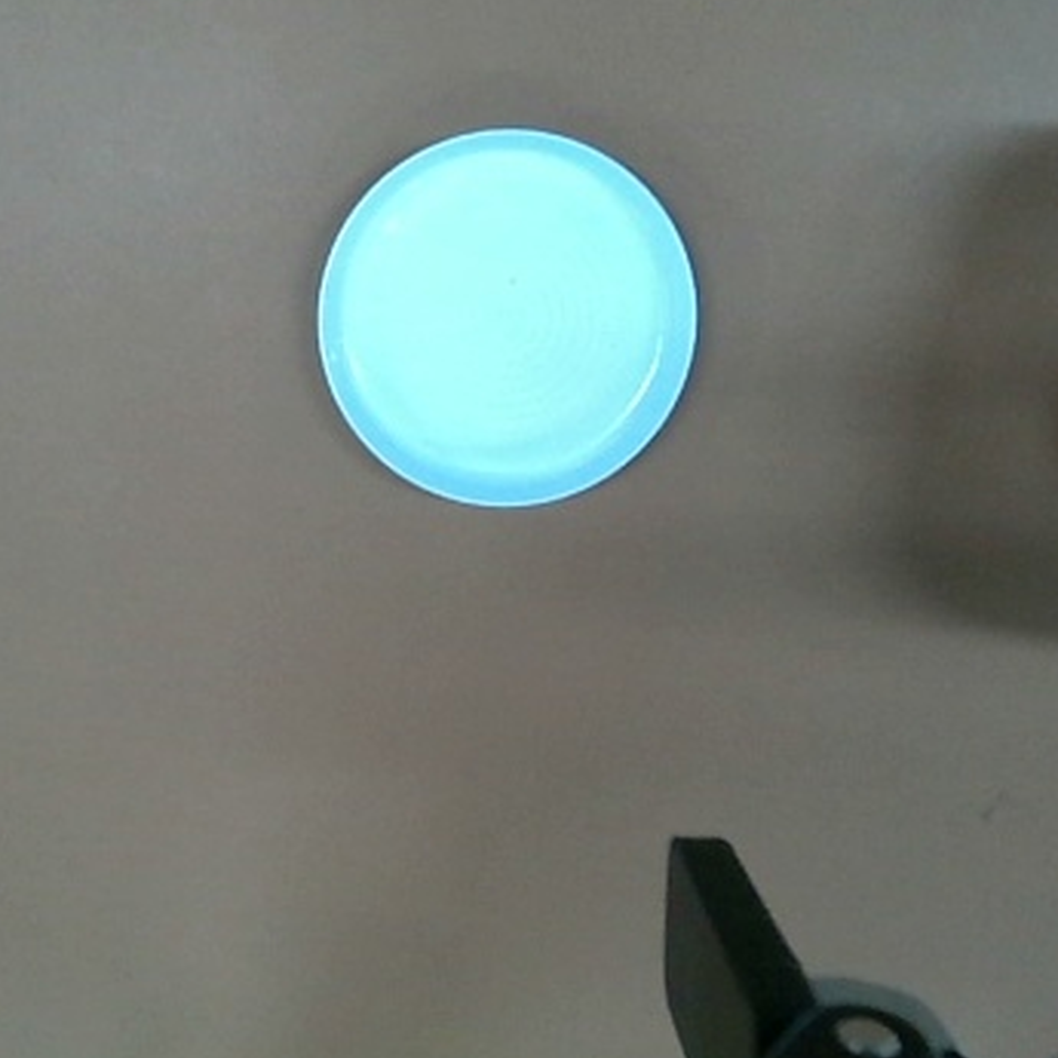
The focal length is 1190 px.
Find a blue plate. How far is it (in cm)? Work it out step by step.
Pixel: (510, 314)
Opposite edges: (317, 318), (697, 318)
Span in pixels = 697 - 317 = 380 px
Physical span ~ 18.8 cm
Depth = focal length * physical span / span in pixels = 1190 * 18.8 / 380 = 58.9 cm
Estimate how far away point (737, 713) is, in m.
0.635
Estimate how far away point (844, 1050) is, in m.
0.103
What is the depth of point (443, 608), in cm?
63.5
